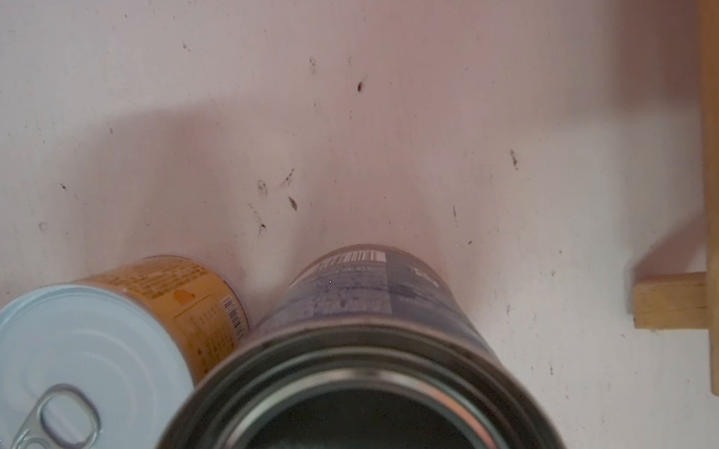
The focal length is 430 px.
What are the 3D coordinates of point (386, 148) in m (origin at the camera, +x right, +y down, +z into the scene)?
(0.012, -0.030, 0.184)

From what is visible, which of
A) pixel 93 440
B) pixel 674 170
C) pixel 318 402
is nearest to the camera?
pixel 318 402

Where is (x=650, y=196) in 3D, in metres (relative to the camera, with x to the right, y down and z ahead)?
(0.123, -0.011, 0.178)

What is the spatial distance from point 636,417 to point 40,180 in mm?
285

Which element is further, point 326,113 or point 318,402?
point 326,113

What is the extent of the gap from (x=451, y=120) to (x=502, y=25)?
0.133 feet

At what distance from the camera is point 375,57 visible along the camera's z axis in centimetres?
18.2

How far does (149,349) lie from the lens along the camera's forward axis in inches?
5.35

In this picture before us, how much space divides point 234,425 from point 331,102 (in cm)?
13.6

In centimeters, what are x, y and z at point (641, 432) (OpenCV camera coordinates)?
(12.8, 8.8, 18.6)

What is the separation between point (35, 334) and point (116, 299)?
29mm

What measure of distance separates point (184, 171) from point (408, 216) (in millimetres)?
100

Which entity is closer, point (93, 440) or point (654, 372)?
point (93, 440)

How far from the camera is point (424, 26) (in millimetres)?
179

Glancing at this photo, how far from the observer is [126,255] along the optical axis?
0.194m

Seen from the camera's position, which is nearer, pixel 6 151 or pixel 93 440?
pixel 93 440

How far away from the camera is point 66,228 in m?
0.195

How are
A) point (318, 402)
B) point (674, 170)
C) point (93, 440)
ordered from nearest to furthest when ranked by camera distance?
point (318, 402)
point (93, 440)
point (674, 170)

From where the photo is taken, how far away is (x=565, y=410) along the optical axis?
0.614 ft

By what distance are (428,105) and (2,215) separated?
196mm

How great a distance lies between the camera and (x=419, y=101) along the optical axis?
7.15 inches

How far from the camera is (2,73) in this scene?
0.192 m

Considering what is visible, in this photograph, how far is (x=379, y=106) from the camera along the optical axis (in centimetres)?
18.3
